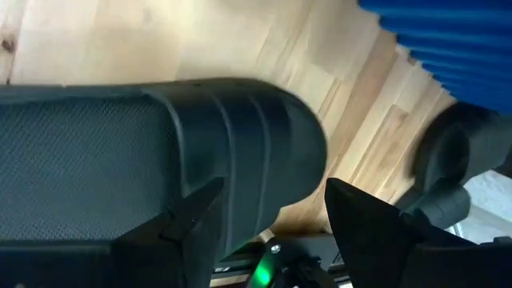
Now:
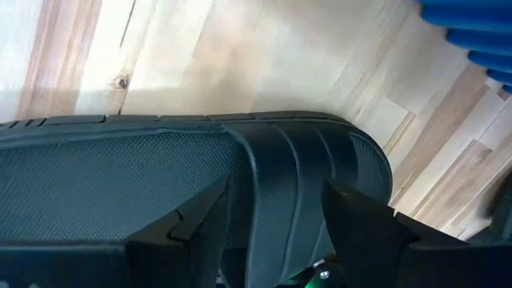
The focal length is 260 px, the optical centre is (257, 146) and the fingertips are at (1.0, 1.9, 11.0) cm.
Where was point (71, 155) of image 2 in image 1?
out of view
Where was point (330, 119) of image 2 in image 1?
[262, 83]
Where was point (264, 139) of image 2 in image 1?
[191, 102]
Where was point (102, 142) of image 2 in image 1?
out of view
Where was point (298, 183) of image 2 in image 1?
[230, 150]
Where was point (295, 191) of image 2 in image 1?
[227, 157]
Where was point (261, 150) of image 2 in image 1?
[187, 112]
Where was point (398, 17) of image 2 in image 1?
out of view
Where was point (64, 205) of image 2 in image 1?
out of view
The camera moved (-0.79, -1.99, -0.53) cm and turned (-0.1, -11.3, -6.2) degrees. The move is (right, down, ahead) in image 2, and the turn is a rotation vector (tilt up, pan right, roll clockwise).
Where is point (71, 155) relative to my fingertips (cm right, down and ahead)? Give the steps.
In image 1: out of view, so can't triangulate
Depth by eye ≈ 11.9 cm
Right of the camera = (x - centre x) · depth / focal length = (71 - 257) · 11.9 / 260 = -8.5 cm
Down from the camera = (y - centre y) · depth / focal length = (155 - 146) · 11.9 / 260 = 0.4 cm
Offset = (right, down, depth) - fingertips = (-8.5, 0.4, 11.9) - (1.0, 1.9, 11.0) = (-9.5, -1.5, 0.9) cm
Between the fingers? no
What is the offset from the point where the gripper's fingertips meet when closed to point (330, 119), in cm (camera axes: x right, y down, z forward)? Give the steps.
In image 1: (262, 83)
Lens distortion: small
Without the rotation = (262, 83) rotated by (0.1, 11.3, 6.2) degrees = (321, 85)
Parallax in y = 85 - 119 = -34 px
Pixels from centre = 85 - 146 = -61 px
Depth = (focal length · move down - pixels from centre · move ahead) / parallax = (260 · (-1.99) - (-61) · (-0.53)) / (-34) = (-517.4 - 32.33) / (-34) = -549.73 / (-34) = 16.2 cm
Right of the camera = (x - centre x) · depth / focal length = (330 - 257) · 16.2 / 260 = 4.5 cm
Down from the camera = (y - centre y) · depth / focal length = (119 - 146) · 16.2 / 260 = -1.7 cm
Offset = (right, down, depth) - fingertips = (4.5, -1.7, 16.2) - (1.0, 1.9, 11.0) = (3.5, -3.6, 5.2) cm
Between the fingers? no
